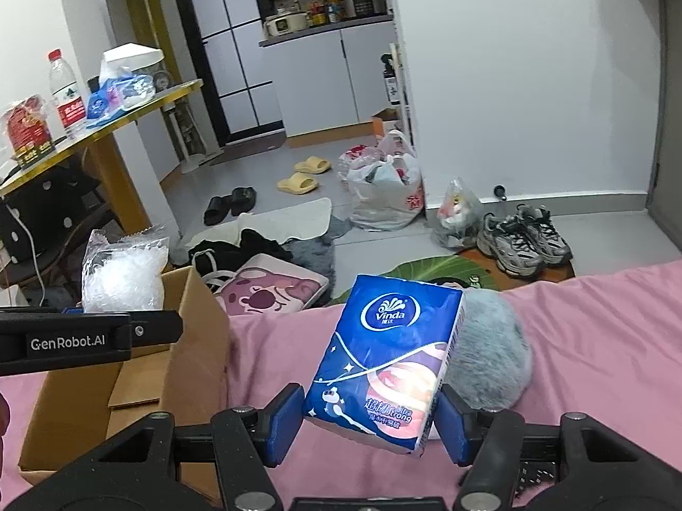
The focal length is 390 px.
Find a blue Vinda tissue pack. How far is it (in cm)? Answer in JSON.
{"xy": [382, 369], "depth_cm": 13.5}
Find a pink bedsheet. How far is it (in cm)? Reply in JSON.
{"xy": [662, 353], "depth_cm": 26.8}
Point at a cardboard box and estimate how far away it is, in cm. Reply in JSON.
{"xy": [84, 404], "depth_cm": 29.1}
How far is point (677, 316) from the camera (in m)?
0.285
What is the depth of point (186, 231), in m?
1.712
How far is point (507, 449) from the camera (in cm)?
7.6
